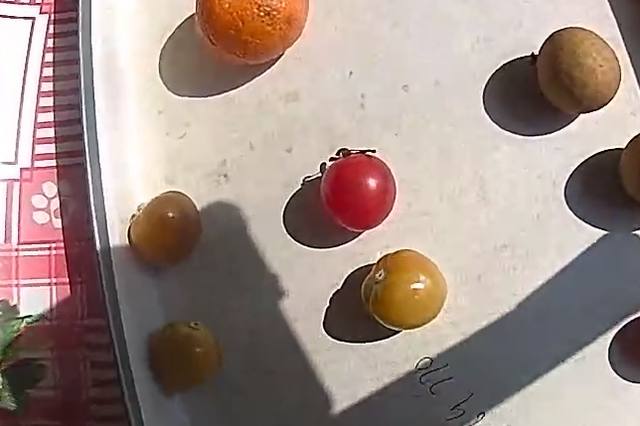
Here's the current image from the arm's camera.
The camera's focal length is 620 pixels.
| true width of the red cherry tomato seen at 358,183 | 2.2cm |
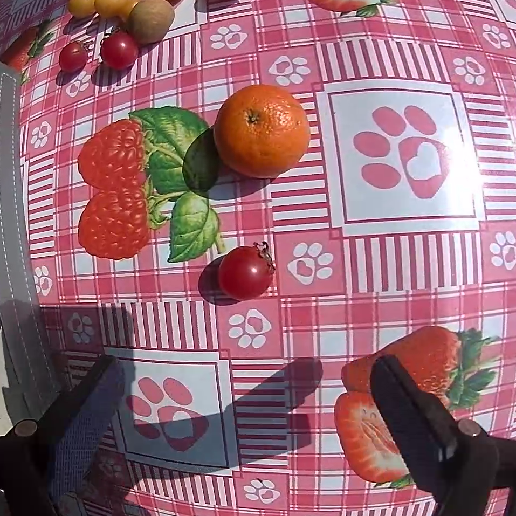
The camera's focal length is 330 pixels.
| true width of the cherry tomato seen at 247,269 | 2.4cm |
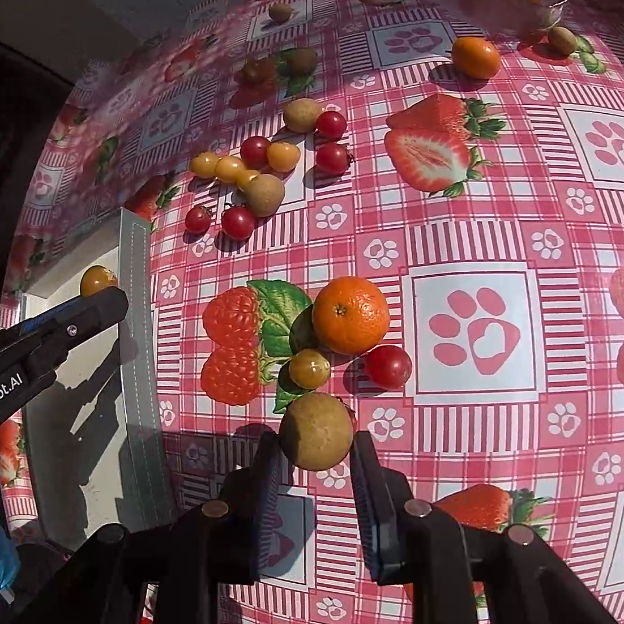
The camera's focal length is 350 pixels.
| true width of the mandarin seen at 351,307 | 3.7cm |
